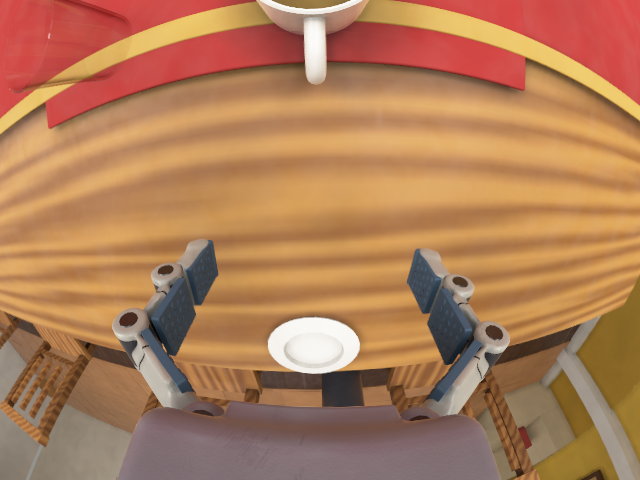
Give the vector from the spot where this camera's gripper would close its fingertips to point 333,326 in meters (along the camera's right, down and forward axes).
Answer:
(0.017, 0.077, 0.124)

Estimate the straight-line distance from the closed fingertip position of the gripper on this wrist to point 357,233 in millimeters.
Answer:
88

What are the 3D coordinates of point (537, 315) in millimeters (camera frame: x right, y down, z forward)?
(313, 109, 283)

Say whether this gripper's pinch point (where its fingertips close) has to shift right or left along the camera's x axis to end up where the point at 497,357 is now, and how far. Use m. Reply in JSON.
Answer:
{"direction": "right", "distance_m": 0.068}

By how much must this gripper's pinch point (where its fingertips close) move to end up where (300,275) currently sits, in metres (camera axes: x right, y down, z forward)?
(-0.014, 0.021, 0.099)

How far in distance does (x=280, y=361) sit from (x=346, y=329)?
0.095m

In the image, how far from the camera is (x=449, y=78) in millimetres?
157

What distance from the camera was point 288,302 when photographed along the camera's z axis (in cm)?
25.4

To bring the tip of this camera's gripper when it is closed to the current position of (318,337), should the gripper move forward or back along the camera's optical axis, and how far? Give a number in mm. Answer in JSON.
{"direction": "forward", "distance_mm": 137}

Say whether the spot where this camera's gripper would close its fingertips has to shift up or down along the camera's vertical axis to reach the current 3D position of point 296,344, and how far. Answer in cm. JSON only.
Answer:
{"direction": "down", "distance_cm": 10.6}

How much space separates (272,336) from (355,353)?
0.097m

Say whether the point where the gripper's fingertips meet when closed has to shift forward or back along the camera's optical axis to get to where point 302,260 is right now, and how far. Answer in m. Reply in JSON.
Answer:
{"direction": "forward", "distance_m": 0.092}

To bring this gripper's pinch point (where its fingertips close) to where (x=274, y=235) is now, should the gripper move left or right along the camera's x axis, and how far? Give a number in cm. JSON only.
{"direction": "left", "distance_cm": 3.5}

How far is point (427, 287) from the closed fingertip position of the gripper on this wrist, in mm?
59

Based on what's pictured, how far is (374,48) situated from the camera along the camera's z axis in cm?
14.2

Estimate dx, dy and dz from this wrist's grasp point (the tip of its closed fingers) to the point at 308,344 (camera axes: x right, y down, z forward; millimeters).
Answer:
(-10, 105, 143)

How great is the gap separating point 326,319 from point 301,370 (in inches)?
3.79

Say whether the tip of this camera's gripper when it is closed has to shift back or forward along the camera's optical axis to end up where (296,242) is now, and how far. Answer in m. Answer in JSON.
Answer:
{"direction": "forward", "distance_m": 0.083}

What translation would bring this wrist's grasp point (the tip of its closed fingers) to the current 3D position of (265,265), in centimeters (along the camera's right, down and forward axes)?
(-4.5, 1.1, 9.4)

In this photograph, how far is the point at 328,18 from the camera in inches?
4.11
